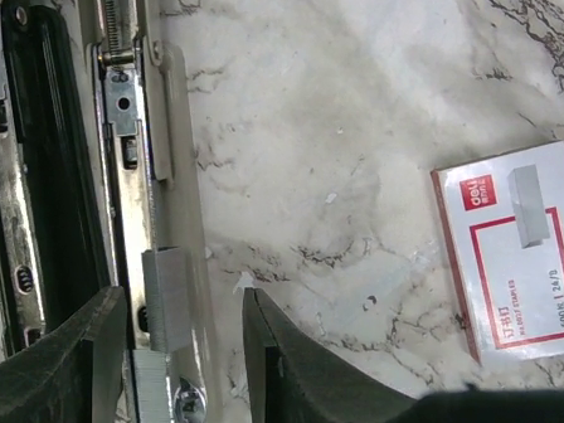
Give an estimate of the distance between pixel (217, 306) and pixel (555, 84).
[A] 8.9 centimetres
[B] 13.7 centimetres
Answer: B
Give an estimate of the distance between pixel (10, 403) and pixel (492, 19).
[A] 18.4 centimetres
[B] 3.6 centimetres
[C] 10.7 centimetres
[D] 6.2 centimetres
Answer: A
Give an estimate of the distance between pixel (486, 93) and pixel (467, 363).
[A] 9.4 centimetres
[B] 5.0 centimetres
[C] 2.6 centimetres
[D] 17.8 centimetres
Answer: A
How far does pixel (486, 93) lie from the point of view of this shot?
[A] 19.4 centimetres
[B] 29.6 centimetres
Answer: A
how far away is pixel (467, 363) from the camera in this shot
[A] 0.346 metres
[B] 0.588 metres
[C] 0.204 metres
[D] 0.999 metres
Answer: C
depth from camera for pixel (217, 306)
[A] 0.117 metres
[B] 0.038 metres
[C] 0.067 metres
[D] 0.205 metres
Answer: D
